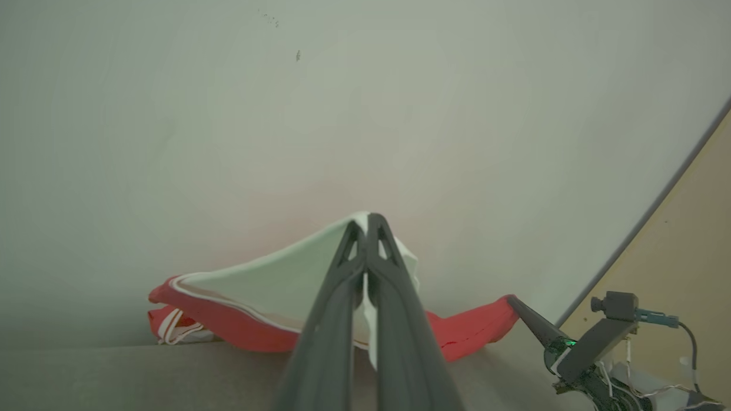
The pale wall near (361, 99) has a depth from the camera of 33.1 cm.
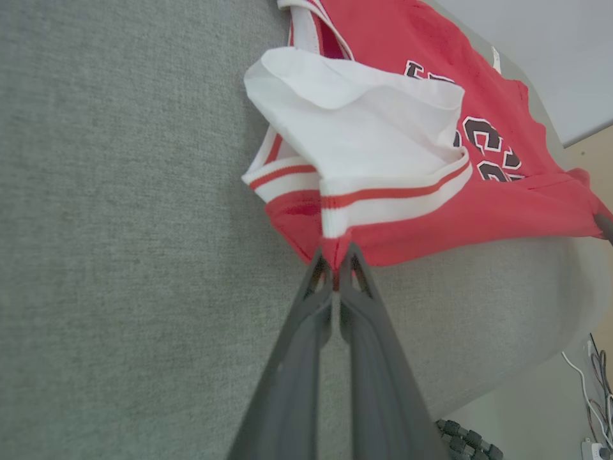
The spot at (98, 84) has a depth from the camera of 13.2 cm.
